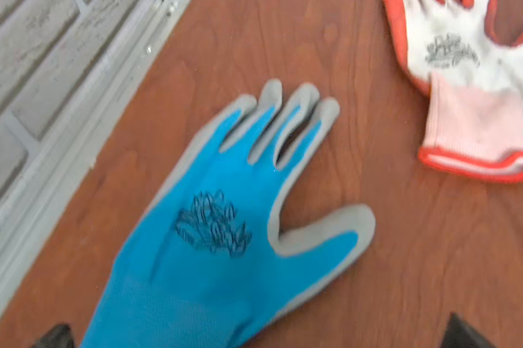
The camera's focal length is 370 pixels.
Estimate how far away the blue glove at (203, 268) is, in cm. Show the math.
True size ≈ 8.8 cm
Opposite edges: (144, 214), (266, 325)
Size in pixels = √((266 − 144)² + (325 − 214)²) = 165 px
Distance from the camera = focal length × true size / size in pixels = 370 × 8.8 / 165 = 19.7 cm
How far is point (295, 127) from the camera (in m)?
0.249
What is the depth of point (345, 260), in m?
0.195
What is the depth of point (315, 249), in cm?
20.1
